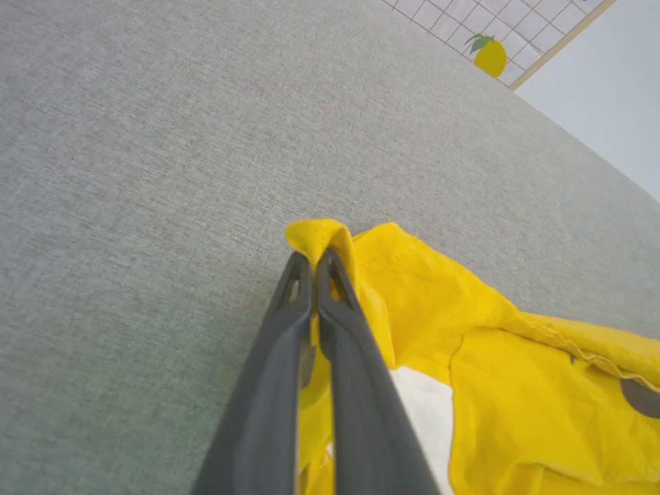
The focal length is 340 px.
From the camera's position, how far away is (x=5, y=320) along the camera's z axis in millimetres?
100

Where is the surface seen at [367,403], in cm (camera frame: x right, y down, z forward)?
(0.7, 2.8, 6.3)

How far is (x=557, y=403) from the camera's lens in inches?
7.13

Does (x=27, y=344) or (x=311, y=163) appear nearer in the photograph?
(x=27, y=344)

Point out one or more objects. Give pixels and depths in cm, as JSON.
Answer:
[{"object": "yellow garment", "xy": [522, 386], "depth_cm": 17.6}]

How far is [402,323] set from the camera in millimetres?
162

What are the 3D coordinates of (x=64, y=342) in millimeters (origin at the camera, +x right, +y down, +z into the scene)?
(-89, 32, 105)

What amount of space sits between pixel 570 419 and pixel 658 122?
1299 millimetres

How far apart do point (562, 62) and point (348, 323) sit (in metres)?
1.208

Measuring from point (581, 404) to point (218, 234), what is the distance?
8.13 inches

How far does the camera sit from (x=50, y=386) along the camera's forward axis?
10.0cm

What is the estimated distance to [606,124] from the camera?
3.521ft

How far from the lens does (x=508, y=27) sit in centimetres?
74.6

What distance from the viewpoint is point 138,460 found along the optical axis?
105 mm

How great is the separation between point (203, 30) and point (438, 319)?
0.205 m

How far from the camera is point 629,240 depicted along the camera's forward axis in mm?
318

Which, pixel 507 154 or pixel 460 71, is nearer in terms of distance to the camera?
pixel 507 154

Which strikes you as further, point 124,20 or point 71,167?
point 124,20
